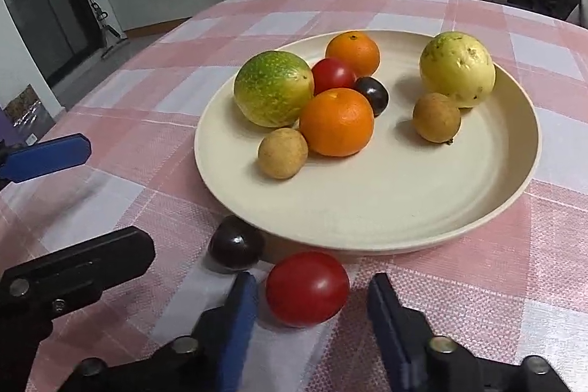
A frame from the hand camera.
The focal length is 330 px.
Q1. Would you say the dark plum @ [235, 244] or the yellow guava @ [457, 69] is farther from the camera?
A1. the yellow guava

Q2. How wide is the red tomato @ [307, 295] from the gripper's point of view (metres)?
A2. 0.033 meters

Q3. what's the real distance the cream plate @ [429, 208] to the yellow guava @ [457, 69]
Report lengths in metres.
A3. 0.083 meters

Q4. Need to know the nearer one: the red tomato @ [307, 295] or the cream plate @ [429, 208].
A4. the red tomato

